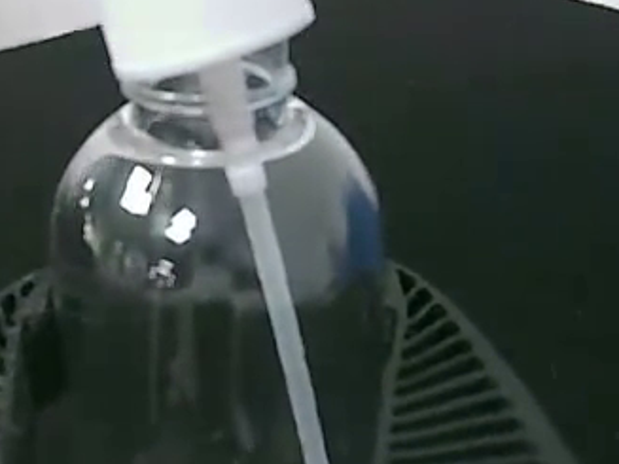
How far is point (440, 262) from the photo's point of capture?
236 millimetres

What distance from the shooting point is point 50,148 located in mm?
272

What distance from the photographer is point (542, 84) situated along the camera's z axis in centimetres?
31.7

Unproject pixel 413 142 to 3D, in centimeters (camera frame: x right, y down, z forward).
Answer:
(3.4, -3.0, 29.1)

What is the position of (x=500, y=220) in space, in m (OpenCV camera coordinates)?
(0.052, -0.004, 0.251)

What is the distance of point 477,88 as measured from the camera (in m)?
0.32

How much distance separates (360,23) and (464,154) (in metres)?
0.12

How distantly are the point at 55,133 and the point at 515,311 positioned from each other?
0.506 ft

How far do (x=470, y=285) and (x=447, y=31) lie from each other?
0.17 meters

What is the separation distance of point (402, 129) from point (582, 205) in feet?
0.22

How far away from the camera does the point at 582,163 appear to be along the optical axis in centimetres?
27.2

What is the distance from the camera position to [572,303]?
0.723 ft

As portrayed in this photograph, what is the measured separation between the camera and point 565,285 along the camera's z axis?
0.23m

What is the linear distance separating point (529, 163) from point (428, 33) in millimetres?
109

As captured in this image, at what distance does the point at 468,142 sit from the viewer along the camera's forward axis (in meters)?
0.29

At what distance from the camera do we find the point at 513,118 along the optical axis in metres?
0.30

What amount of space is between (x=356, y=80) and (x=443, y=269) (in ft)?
0.40

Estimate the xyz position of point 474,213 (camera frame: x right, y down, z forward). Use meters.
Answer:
(0.046, -0.006, 0.255)
